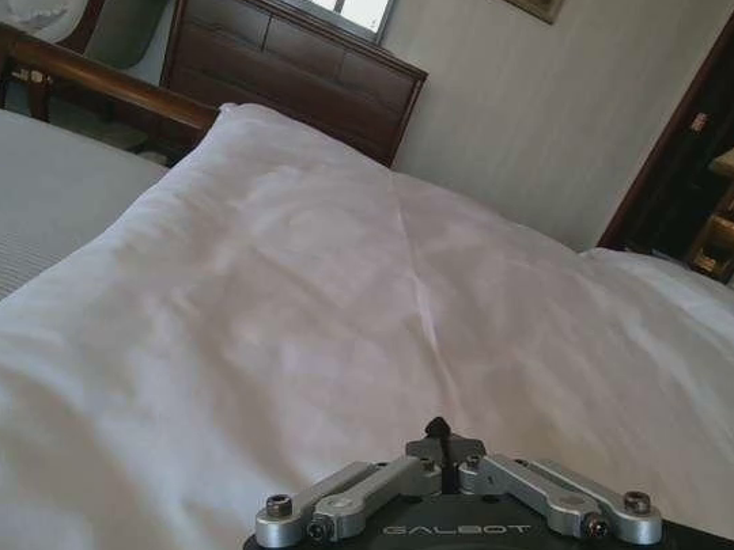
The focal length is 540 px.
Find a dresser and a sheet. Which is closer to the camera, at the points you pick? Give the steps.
Dresser: at (241, 48), depth ≈ 244.6 cm
Sheet: at (295, 302), depth ≈ 45.8 cm
Depths: 45.8 < 244.6
Closer to the camera: sheet
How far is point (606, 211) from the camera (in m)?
3.53
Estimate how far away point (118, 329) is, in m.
0.33
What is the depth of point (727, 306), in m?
1.21
